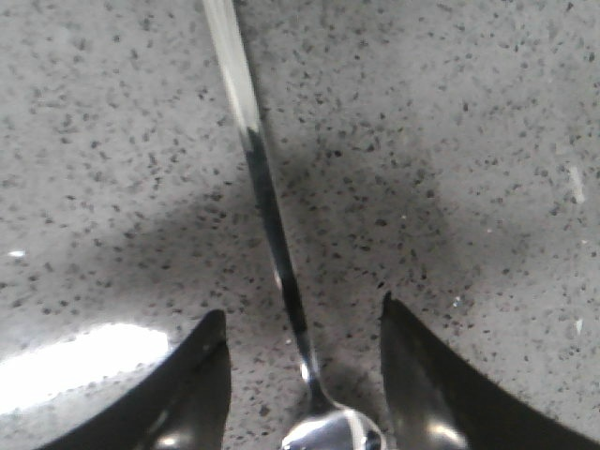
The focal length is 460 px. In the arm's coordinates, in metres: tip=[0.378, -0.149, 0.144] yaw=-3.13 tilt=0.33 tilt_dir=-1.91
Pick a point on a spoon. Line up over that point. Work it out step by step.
Spoon: at (332, 426)
Going straight down, the gripper lands at: (295, 307)
Offset right in the picture: about 0.012 m
Offset up in the picture: about -0.041 m
Picture right, in the arm's axes = (cos(yaw), sin(yaw)) = (cos(-3.13), sin(-3.13)) = (-1.000, -0.012)
Picture up, in the arm's axes = (-sin(yaw), cos(yaw)) = (0.012, -1.000)
Move = offset right * picture right + offset up * picture up = 0.012 * (-1.000, -0.012) + (-0.041) * (0.012, -1.000) = (-0.012, 0.041) m
New position = tip + move = (0.378, -0.149) + (-0.012, 0.041) = (0.366, -0.108) m
Distance to move = sqrt((-0.012)^2 + 0.041^2) = 0.043 m
Lined up already (within 0.02 m)? 0.043 >= 0.02, so no
